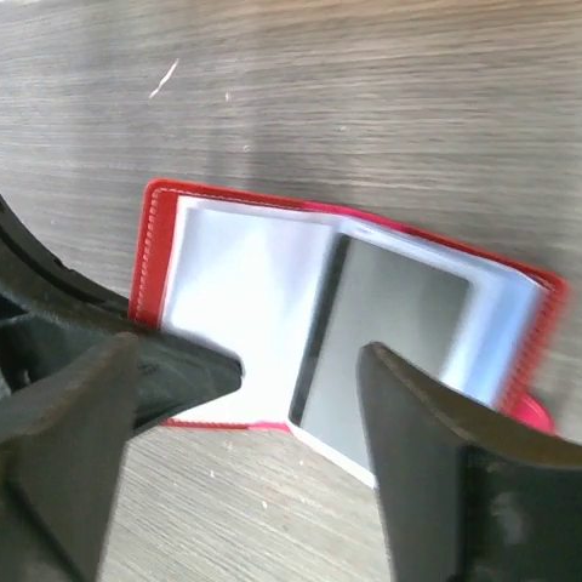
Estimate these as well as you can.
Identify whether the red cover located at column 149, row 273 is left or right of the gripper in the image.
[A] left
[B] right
A

